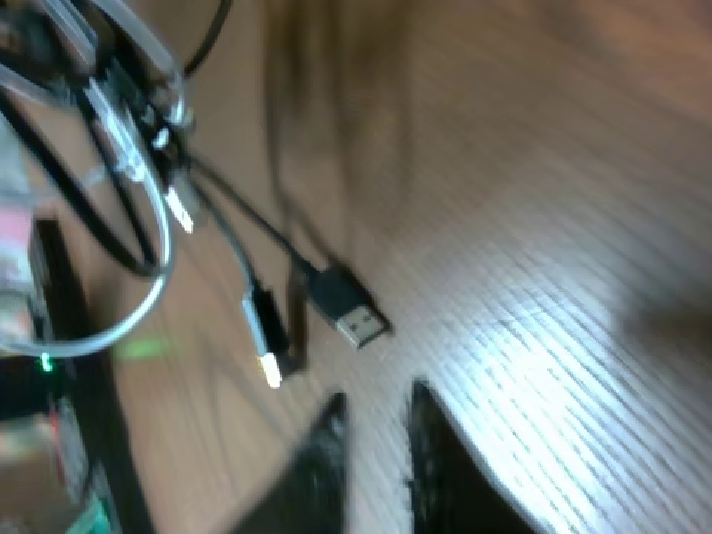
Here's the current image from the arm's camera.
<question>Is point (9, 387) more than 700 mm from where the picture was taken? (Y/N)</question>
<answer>N</answer>
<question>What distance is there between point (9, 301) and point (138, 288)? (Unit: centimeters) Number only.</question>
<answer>25.0</answer>
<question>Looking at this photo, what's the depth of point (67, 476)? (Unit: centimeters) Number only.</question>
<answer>39.6</answer>
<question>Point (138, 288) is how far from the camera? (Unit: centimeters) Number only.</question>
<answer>34.4</answer>
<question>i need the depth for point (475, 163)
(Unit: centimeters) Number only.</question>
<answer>13.8</answer>
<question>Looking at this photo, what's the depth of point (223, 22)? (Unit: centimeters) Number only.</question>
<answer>24.1</answer>
